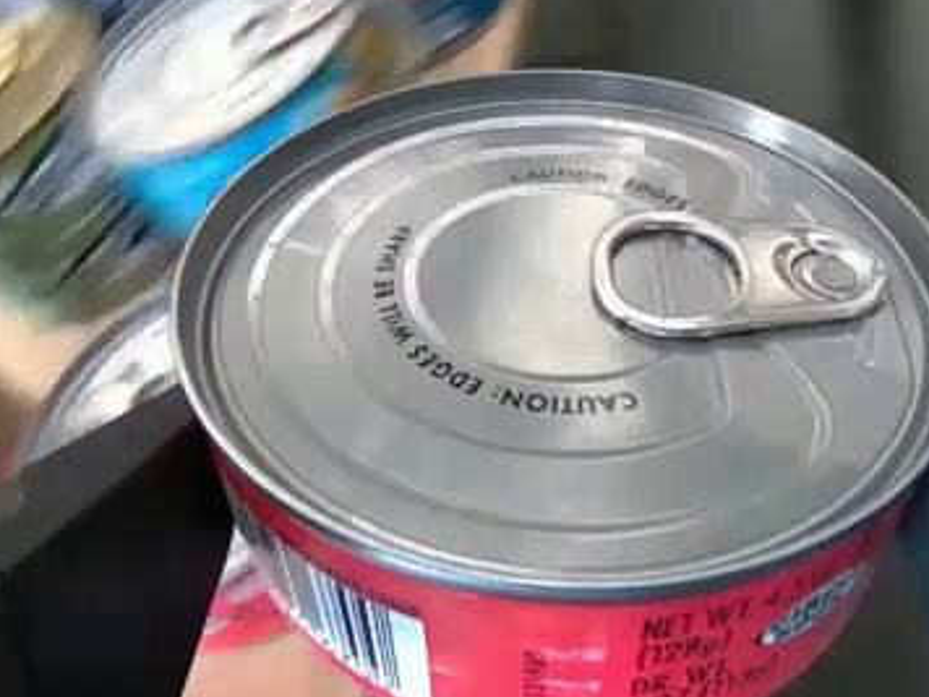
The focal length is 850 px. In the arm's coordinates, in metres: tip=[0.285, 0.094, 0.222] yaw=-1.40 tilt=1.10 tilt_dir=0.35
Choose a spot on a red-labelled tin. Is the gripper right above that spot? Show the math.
Red-labelled tin: at (572, 392)
Spot straight below the gripper: (563, 403)
Gap right in the image: about 0.007 m
Gap up in the image: about -0.012 m
Image right, in the arm's axes = (cos(yaw), sin(yaw)) = (cos(-1.40), sin(-1.40)) = (0.170, -0.985)
Image up, in the arm's axes = (-sin(yaw), cos(yaw)) = (0.985, 0.170)
Move = gap right * image right + gap up * image up = 0.007 * (0.170, -0.985) + (-0.012) * (0.985, 0.170) = (-0.011, -0.009) m
Goal = tip + move = (0.285, 0.094) + (-0.011, -0.009) = (0.274, 0.085) m
Length of the move = sqrt((-0.011)^2 + (-0.009)^2) = 0.014 m
Lined up (within 0.02 m)? 0.014 < 0.02, so yes
